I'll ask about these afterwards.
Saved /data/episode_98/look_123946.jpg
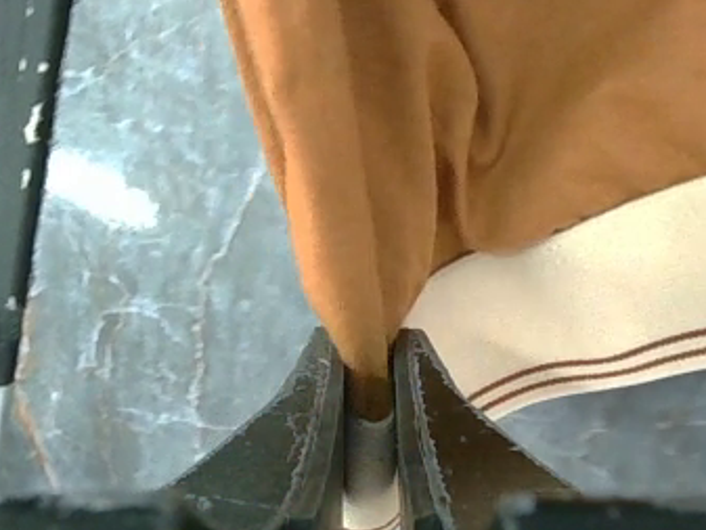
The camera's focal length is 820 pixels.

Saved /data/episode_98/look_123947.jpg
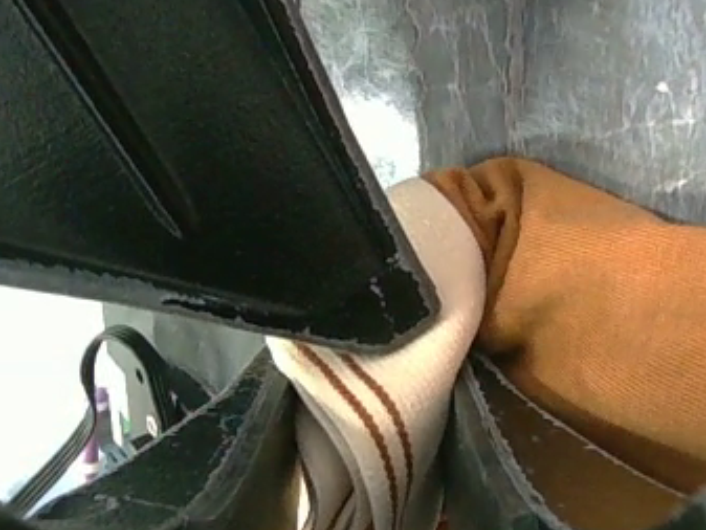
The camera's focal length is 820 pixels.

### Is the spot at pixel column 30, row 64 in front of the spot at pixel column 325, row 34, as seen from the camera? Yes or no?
Yes.

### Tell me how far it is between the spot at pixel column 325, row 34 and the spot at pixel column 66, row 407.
30.0 cm.

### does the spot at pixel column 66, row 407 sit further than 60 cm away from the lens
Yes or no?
No.

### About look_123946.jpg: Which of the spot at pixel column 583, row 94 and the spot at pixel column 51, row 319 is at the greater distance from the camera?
The spot at pixel column 51, row 319.

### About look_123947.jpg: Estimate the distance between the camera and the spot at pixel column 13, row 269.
9.1 cm.

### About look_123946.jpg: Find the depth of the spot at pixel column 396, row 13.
14.1 cm.

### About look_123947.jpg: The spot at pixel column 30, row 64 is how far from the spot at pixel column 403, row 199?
5.8 cm.

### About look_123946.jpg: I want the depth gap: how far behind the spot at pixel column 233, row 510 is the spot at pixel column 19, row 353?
20.8 cm.

